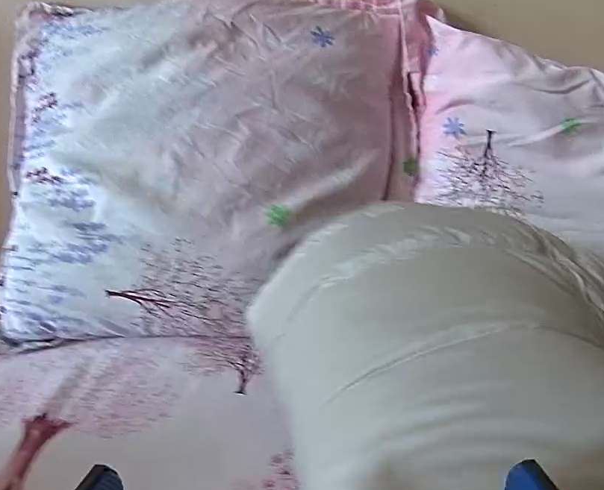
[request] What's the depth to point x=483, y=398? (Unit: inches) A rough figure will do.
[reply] That's 6 inches.
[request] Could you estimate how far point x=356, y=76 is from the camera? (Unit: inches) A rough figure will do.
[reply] That's 18 inches.
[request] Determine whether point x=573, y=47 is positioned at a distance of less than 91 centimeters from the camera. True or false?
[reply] True.
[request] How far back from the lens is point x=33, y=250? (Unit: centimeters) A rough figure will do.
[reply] Approximately 42 centimeters.
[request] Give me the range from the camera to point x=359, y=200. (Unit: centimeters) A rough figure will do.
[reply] The camera is 47 centimeters from point x=359, y=200.
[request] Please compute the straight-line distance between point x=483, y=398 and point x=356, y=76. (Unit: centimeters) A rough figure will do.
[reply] About 40 centimeters apart.
